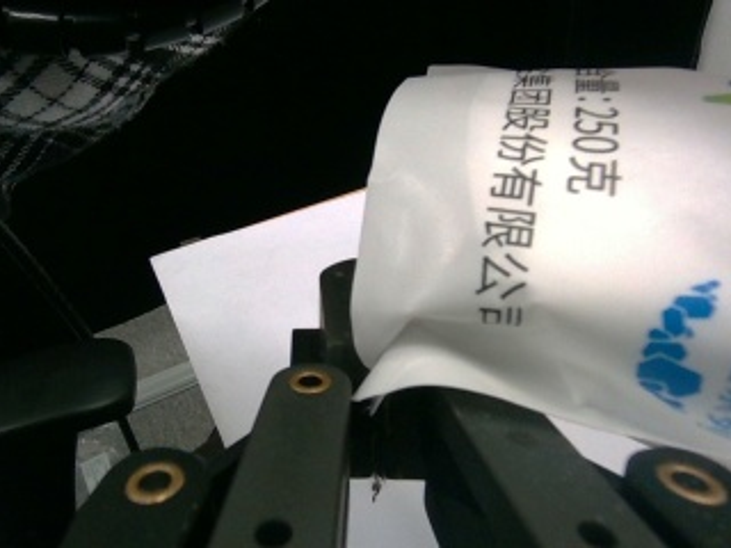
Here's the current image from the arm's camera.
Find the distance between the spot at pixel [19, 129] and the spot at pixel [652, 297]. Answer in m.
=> 0.189 meters
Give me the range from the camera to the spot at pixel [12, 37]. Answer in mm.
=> 134 millimeters
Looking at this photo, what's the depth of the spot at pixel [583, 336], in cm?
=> 7.2 centimeters
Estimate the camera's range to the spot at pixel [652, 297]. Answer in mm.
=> 69 millimeters
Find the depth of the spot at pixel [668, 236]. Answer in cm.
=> 7.0 centimeters
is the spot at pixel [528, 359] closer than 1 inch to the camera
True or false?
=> false
